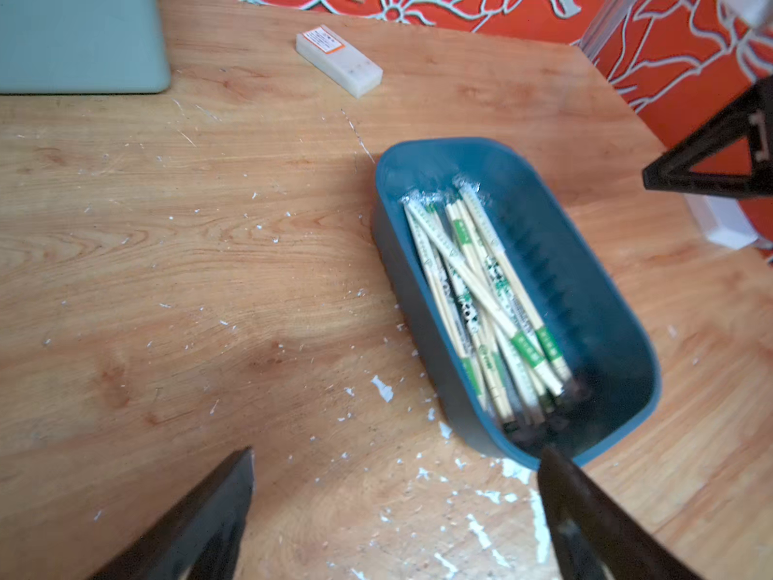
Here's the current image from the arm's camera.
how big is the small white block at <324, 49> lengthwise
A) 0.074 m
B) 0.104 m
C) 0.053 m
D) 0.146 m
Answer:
B) 0.104 m
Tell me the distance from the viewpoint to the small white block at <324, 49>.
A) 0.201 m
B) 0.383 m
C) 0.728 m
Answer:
B) 0.383 m
